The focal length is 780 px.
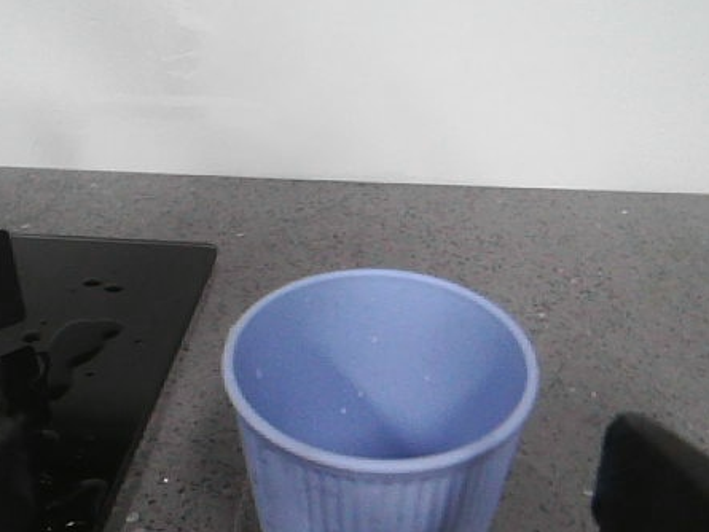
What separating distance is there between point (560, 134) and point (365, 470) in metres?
0.39

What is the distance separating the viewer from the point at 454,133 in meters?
0.52

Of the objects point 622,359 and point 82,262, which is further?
point 82,262

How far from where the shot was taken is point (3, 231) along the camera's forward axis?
334 mm

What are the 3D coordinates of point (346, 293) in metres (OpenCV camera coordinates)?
(-0.002, 0.009, 0.240)

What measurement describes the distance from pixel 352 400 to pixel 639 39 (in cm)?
34.0

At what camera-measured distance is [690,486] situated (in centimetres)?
8.6

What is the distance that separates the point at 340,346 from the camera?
24.6 centimetres

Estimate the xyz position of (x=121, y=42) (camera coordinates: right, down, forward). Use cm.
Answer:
(-14.8, -14.2, 49.2)

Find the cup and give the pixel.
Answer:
[376,451]

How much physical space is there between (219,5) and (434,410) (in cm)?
32.7

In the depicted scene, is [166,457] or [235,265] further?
[235,265]

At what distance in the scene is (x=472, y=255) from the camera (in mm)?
454

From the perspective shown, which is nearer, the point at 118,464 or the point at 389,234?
the point at 118,464

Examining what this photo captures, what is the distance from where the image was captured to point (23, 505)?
0.306ft

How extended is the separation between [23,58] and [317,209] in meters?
0.22

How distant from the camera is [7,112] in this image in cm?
52.3

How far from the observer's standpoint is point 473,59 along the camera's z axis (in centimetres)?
49.3
